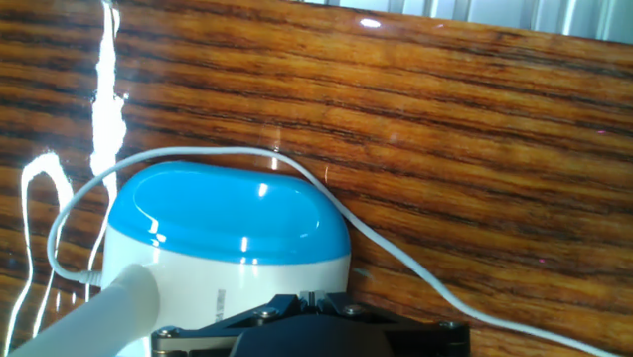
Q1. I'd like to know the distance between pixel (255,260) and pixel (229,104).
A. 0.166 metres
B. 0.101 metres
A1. B

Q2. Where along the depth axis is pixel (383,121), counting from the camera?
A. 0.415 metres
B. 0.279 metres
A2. B

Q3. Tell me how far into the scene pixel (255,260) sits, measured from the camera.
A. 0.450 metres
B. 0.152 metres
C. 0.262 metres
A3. C

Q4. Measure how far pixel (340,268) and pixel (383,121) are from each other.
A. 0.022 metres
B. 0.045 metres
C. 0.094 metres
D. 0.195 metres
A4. C

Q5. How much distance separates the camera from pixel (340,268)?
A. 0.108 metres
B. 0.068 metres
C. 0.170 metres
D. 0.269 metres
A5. D

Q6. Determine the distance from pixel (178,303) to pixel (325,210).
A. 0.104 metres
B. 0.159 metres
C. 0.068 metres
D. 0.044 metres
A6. A

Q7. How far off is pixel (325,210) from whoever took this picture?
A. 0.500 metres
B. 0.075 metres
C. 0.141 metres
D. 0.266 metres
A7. D

